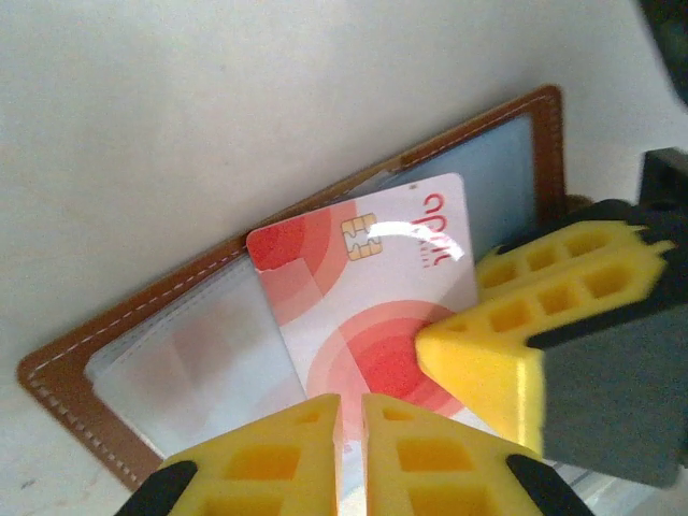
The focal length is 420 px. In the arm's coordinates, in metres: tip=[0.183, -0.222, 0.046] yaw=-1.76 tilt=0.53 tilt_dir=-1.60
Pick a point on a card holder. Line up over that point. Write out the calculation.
Card holder: pixel (48, 389)
Spot straight below the gripper: (302, 356)
Offset right in the image ≈ -0.058 m
Offset up in the image ≈ 0.006 m (as if seen from straight overhead; perspective puts the point's pixel below the landing spot)
Image right, in the arm's axes = (cos(yaw), sin(yaw)) = (cos(-1.76), sin(-1.76)) = (-0.188, -0.982)
Image up, in the arm's axes = (-sin(yaw), cos(yaw)) = (0.982, -0.188)
Move = offset right × image right + offset up × image up = -0.058 × (-0.188, -0.982) + 0.006 × (0.982, -0.188) = (0.017, 0.056) m
Target = tip + move = (0.183, -0.222) + (0.017, 0.056) = (0.200, -0.166) m
Length of the move = √(0.017² + 0.056²) = 0.059 m
Lined up before the move (within 0.02 m)? 0.059 ≥ 0.02, so no
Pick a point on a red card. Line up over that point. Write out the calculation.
Red card: pixel (366, 290)
Spot straight below the gripper: (302, 356)
Offset right in the image ≈ 0.017 m
Offset up in the image ≈ 0.017 m
Image right, in the arm's axes = (cos(yaw), sin(yaw)) = (cos(-1.76), sin(-1.76)) = (-0.188, -0.982)
Image up, in the arm's axes = (-sin(yaw), cos(yaw)) = (0.982, -0.188)
Move = offset right × image right + offset up × image up = 0.017 × (-0.188, -0.982) + 0.017 × (0.982, -0.188) = (0.013, -0.020) m
Target = tip + move = (0.183, -0.222) + (0.013, -0.020) = (0.196, -0.242) m
Length of the move = √(0.013² + (-0.020)²) = 0.024 m
Lined up before the move (within 0.02 m)? 0.024 ≥ 0.02, so no
